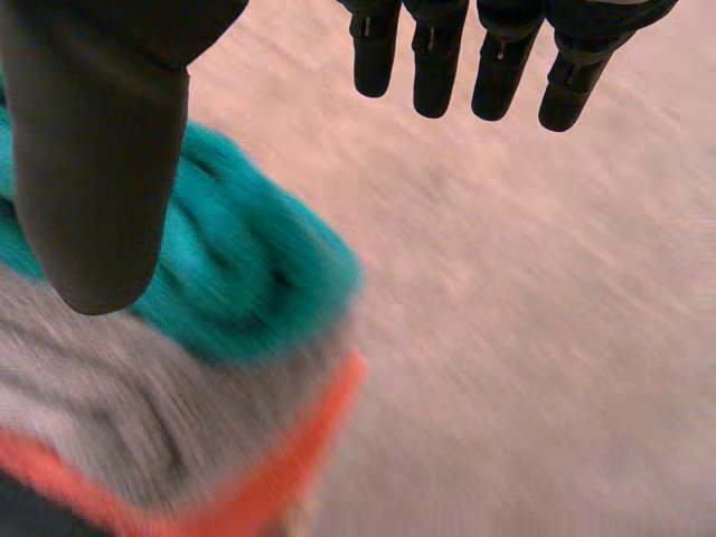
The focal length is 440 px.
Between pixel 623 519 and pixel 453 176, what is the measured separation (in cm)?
75.0

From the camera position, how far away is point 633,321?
28.18 inches

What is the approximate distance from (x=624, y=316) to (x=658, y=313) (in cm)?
5.5

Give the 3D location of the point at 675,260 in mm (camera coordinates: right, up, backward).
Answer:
(504, 7, -686)

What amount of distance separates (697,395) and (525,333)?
340 millimetres

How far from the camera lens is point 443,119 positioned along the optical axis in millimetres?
619

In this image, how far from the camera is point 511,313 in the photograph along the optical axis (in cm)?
70.9

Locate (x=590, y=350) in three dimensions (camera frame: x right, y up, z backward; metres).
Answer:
(0.394, -0.143, -0.731)

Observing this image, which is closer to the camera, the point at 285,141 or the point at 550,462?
the point at 285,141

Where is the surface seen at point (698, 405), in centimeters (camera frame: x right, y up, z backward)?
(60.5, -24.7, -76.6)

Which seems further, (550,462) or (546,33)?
(550,462)

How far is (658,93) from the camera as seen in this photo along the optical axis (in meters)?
0.612

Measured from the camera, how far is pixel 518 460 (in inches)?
31.33

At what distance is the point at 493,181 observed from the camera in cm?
64.7

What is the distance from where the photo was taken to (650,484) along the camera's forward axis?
81.6cm

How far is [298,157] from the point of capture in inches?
24.93

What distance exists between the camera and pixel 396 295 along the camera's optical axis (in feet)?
2.288

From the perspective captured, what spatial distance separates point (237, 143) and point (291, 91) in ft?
0.347

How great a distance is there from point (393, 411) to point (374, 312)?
18.8 centimetres

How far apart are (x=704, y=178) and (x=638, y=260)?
5.78 inches
